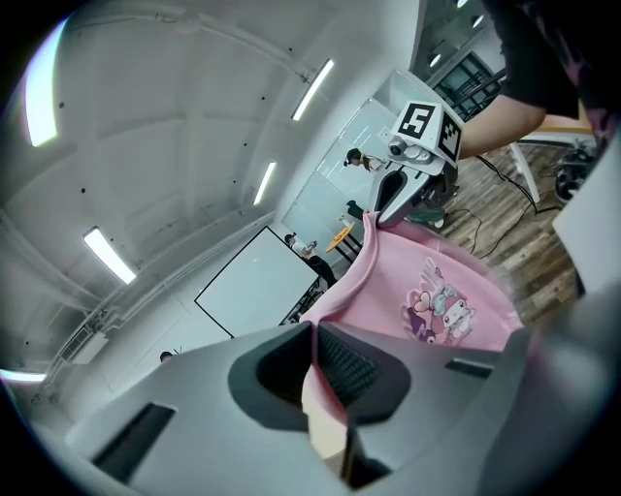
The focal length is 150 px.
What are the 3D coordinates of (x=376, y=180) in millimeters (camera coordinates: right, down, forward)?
(110, -116, 217)

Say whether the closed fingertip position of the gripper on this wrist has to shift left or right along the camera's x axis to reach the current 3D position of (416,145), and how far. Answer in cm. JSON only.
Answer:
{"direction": "right", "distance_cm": 13.6}

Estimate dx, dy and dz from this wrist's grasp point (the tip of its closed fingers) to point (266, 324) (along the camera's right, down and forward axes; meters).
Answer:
(-0.495, 0.763, 1.369)

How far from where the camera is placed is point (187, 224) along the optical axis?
2973mm

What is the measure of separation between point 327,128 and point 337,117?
344mm

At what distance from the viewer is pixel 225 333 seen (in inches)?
104.31

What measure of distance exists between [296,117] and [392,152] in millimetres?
2885

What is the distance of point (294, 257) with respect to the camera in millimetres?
1732

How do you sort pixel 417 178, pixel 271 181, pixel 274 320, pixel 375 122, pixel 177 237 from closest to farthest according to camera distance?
pixel 417 178 < pixel 274 320 < pixel 375 122 < pixel 177 237 < pixel 271 181

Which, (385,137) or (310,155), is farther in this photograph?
(310,155)

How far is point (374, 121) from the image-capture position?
2414mm

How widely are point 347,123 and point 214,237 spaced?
445.5cm

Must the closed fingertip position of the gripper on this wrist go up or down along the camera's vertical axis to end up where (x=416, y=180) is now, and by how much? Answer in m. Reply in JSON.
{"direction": "up", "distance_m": 0.147}

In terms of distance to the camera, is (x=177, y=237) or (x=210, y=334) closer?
(x=210, y=334)

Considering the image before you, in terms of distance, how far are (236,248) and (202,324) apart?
208.6 centimetres

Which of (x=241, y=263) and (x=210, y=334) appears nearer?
(x=241, y=263)

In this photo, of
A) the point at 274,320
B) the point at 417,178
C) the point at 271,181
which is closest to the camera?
the point at 417,178

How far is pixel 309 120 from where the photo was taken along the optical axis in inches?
116.06

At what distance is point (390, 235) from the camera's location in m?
0.18

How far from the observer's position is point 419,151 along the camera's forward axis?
5.71 inches

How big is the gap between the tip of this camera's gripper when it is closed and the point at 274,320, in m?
1.63

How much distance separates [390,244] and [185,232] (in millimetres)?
4409

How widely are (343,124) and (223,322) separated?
4.29m

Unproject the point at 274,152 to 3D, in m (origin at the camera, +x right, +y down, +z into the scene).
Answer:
(-1.016, -2.744, 3.581)

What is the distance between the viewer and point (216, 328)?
2.61 m

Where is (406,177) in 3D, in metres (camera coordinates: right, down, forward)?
(0.137, -0.105, 0.176)

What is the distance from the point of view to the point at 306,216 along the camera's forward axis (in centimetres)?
447.9
